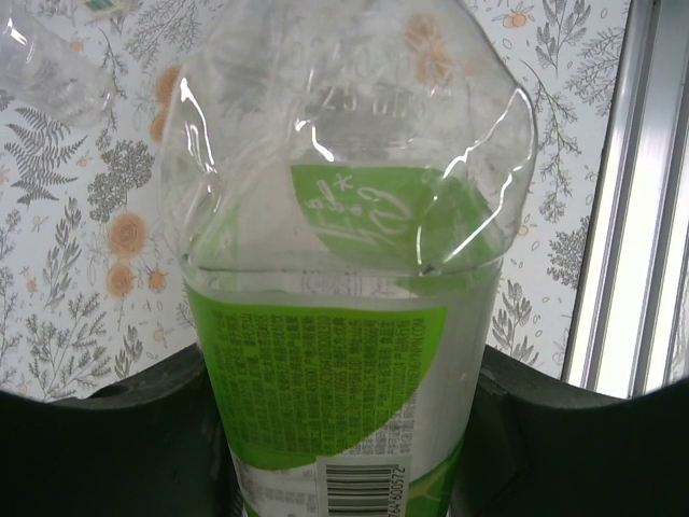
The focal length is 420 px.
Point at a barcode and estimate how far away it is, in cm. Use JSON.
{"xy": [357, 490], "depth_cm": 7.8}
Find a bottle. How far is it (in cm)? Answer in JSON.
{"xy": [44, 74], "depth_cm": 43.0}
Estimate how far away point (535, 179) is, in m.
0.32
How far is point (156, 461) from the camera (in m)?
0.06
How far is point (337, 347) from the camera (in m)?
0.06
